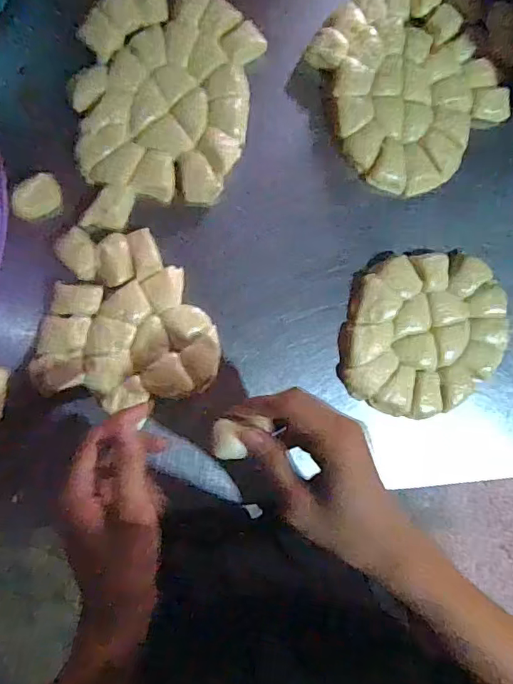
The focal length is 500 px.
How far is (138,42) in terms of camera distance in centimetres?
45.7

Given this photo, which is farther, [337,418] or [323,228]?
[323,228]

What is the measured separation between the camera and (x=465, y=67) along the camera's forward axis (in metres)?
0.52

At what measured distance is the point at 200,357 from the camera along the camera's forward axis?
452 millimetres

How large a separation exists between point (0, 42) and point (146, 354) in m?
0.32

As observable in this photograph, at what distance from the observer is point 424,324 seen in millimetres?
498

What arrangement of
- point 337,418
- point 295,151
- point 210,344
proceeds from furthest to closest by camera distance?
1. point 295,151
2. point 210,344
3. point 337,418

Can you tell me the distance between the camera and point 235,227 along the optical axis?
483 millimetres

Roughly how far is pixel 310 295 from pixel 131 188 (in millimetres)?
198

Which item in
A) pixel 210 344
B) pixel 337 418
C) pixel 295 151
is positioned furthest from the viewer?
pixel 295 151

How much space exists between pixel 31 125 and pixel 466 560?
1.52 m

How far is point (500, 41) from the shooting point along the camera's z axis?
513 mm

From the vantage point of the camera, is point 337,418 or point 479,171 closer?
point 337,418

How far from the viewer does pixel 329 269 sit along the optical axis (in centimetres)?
50.7

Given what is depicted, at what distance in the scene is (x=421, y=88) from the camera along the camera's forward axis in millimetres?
508

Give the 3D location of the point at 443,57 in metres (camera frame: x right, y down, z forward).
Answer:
(0.188, -0.288, 0.512)

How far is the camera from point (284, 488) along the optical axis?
34.2 cm

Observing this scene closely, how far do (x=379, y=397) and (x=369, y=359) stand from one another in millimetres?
37

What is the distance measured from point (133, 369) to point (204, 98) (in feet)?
0.85

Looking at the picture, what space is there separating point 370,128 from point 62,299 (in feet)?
1.09

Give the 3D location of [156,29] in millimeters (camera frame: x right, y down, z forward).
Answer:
(-93, -290, 462)

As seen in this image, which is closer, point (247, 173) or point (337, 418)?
point (337, 418)

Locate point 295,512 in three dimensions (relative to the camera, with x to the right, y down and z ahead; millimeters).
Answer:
(26, 113, 338)
